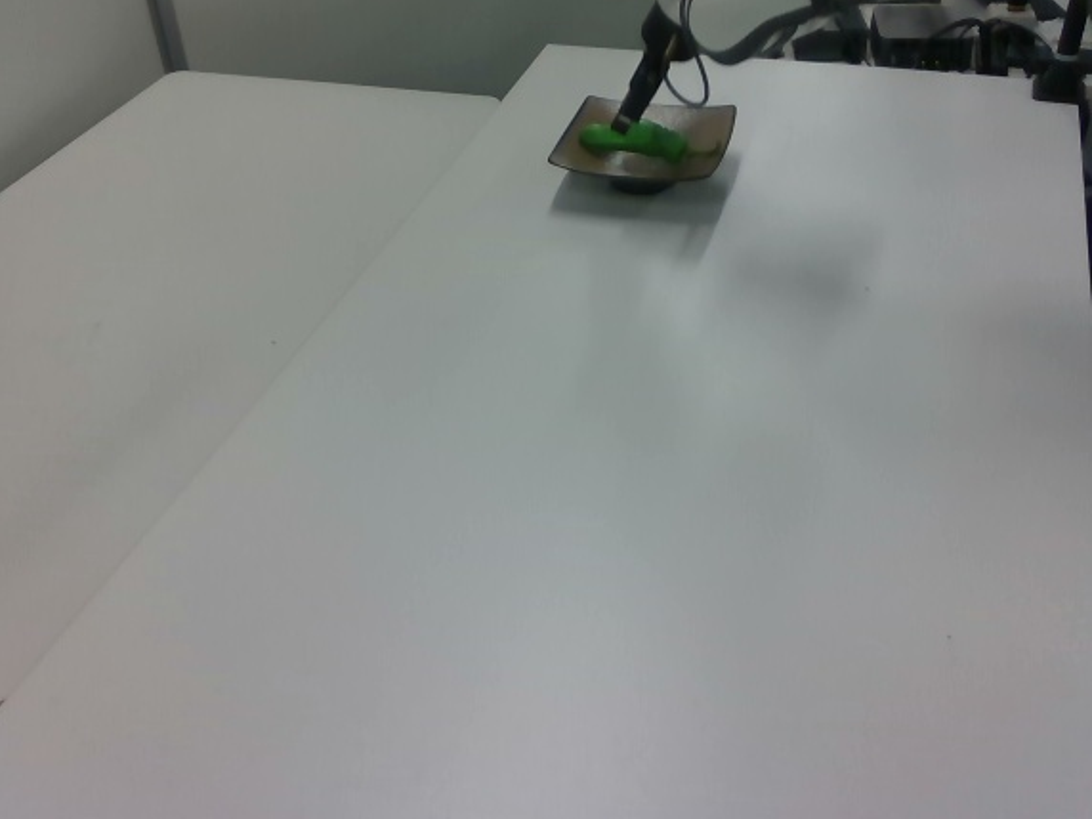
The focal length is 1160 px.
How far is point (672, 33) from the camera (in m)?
1.337
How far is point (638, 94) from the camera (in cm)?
137.4
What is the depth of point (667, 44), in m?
1.349
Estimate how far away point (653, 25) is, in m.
1.348
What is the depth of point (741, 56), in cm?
117.9
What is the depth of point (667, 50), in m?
1.354
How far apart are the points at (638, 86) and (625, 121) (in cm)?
6.8
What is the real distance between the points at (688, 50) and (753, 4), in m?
0.218
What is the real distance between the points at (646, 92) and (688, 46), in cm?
7.0
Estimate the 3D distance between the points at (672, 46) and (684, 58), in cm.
2.4
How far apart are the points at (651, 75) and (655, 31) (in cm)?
5.0
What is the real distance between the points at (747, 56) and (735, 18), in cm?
4.4
